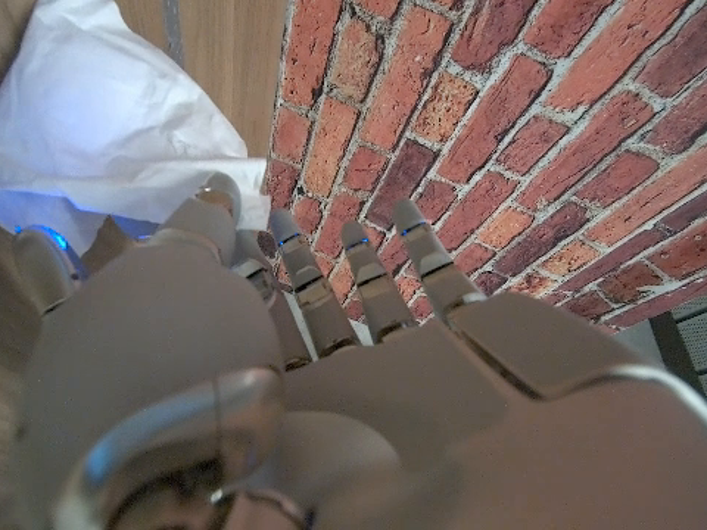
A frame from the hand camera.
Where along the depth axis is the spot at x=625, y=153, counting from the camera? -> 507 millimetres
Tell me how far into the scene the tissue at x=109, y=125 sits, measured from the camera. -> 115 millimetres
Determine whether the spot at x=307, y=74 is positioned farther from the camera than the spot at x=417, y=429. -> yep
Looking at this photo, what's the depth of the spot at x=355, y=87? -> 485 millimetres
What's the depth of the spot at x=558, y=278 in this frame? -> 707 millimetres
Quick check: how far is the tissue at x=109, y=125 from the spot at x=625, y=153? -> 608 millimetres
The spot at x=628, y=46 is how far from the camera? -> 418 millimetres
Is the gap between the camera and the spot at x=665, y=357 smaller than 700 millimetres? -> nope
